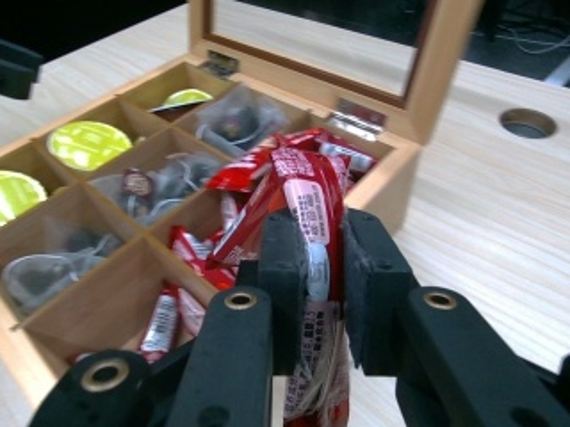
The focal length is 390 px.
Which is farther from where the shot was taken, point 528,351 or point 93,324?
point 528,351

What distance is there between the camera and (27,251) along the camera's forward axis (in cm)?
22.7

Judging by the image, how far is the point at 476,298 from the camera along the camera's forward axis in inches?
9.70

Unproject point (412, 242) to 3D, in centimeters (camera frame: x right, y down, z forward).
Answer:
(9.2, 2.1, 27.9)

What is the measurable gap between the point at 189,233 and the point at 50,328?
0.259 ft

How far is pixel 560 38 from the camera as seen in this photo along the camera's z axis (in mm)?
1760

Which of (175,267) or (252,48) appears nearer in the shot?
(175,267)

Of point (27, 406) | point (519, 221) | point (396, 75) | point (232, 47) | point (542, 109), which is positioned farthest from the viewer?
point (396, 75)

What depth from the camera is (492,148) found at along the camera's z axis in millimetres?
343

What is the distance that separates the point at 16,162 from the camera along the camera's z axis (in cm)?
26.6

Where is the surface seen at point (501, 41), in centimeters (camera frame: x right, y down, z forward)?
(100.0, -79.5, 177.8)

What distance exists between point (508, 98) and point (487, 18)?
4.797 ft

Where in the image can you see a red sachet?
(312, 228)

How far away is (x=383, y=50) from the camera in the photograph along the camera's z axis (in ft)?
1.573

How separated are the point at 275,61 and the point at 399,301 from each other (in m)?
0.254

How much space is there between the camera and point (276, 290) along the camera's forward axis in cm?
7.3

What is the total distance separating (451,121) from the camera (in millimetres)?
372

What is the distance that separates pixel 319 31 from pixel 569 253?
414 millimetres
